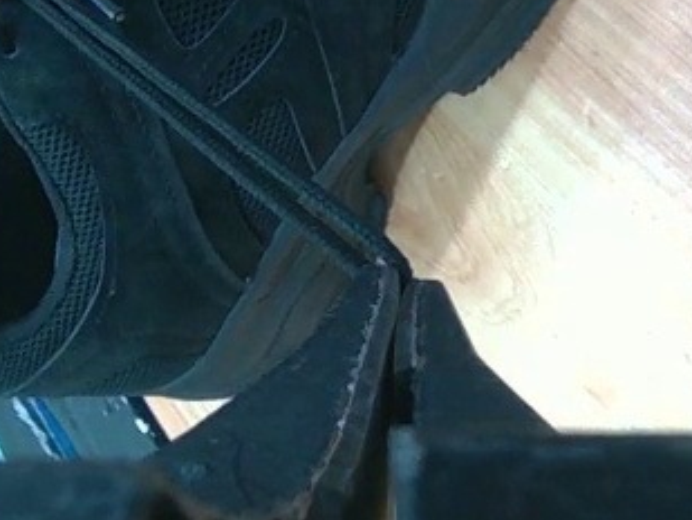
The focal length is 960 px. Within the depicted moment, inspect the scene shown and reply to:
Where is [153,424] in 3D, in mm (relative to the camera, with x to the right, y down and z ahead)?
(-76, 65, 404)

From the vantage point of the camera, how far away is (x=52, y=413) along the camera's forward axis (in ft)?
1.532

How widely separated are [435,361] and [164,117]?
0.111m

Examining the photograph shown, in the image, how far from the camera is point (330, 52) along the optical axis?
0.208 m

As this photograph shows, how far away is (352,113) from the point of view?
22.1 centimetres

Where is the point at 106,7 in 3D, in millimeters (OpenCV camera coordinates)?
(-48, -51, 196)

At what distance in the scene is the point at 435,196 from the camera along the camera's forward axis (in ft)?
0.860

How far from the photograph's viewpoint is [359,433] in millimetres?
84

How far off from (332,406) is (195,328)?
0.532ft

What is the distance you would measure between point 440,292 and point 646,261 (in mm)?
101

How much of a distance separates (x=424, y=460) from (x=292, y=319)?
23.3 centimetres

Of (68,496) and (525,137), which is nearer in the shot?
(68,496)

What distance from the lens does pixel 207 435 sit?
88 millimetres

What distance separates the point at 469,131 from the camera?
24.9 cm

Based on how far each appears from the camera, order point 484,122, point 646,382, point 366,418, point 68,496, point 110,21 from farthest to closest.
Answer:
1. point 484,122
2. point 646,382
3. point 110,21
4. point 366,418
5. point 68,496

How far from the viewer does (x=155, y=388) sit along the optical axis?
274 millimetres

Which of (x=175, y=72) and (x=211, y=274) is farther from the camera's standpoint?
(x=211, y=274)

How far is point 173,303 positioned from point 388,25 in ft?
0.285

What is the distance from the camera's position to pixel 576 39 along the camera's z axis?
0.718ft

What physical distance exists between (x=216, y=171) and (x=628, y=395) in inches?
4.33

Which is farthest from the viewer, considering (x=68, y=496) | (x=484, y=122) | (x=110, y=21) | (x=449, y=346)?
(x=484, y=122)

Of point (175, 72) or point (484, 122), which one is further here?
point (484, 122)

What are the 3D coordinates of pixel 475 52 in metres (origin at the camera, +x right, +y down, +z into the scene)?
(0.031, -0.049, 0.222)
